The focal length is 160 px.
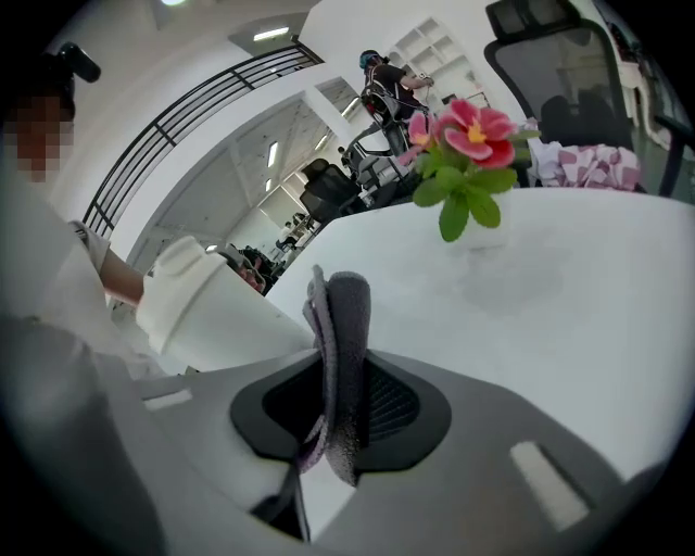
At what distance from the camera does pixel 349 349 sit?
8.1 cm

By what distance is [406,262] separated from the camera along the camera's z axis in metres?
0.228

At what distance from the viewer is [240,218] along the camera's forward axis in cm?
432.0

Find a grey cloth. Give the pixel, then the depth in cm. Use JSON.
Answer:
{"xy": [342, 348], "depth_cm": 8.0}

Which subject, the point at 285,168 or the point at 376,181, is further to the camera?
the point at 285,168

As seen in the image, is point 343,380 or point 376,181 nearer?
point 343,380

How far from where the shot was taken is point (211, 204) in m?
3.055

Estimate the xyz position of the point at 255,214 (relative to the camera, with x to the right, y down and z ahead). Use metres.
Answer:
(-2.738, -1.720, 4.488)

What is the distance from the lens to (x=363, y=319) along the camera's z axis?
0.085 metres

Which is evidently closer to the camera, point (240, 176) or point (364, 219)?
point (364, 219)

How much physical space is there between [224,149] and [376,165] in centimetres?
260.9

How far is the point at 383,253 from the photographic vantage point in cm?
28.4

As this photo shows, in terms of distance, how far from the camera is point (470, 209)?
100 mm

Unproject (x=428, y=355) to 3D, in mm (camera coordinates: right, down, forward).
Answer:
(74, 76, 128)

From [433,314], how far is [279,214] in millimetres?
5082

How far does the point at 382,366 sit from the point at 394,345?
93 mm

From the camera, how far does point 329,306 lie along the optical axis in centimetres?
8.5

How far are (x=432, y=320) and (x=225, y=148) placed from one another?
3.590 metres
